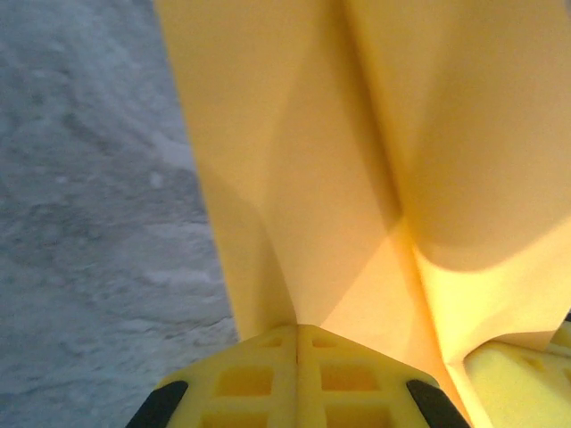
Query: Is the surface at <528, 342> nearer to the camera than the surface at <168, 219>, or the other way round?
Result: Closer: the surface at <168, 219>
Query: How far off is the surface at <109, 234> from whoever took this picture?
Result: Its depth is about 6.3 cm.
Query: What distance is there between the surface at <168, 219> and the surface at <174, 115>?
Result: It comes to 2.0 cm.
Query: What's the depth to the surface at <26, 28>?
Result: The depth is 5.0 cm.
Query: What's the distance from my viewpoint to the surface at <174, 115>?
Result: About 6.3 cm from the camera.
